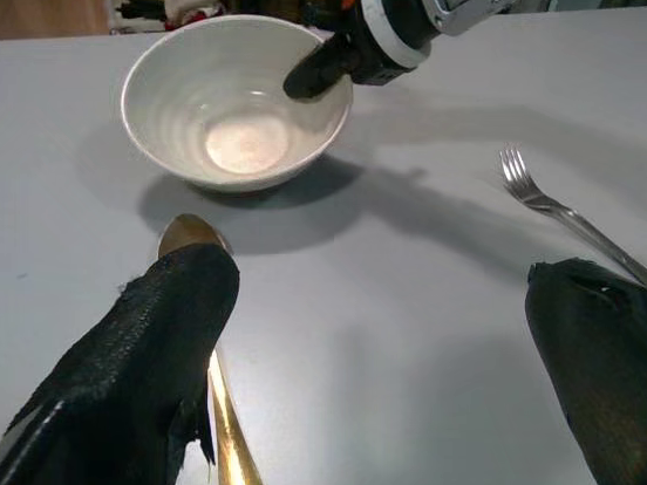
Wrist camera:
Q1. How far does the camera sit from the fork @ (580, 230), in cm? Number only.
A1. 33

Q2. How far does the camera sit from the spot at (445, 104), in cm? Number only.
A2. 45

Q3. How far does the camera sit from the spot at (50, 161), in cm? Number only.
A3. 37

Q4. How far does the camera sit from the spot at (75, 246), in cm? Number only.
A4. 30

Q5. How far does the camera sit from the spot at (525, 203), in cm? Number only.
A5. 35

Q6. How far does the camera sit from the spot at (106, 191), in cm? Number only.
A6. 34

